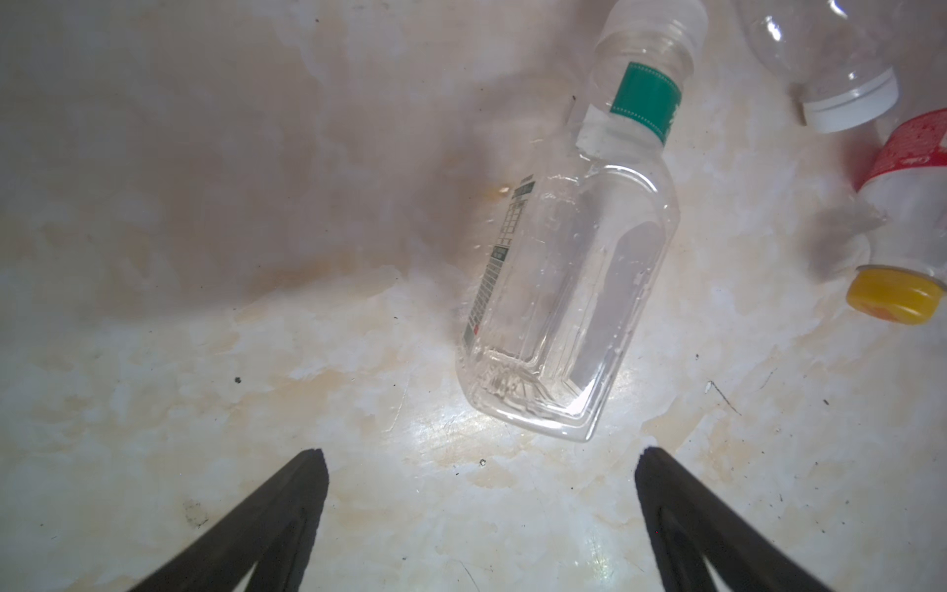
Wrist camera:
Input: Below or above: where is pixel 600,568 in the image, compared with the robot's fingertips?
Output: below
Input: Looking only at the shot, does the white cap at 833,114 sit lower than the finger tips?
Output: no
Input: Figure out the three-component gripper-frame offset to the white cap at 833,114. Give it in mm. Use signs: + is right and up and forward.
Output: (+182, +83, +121)
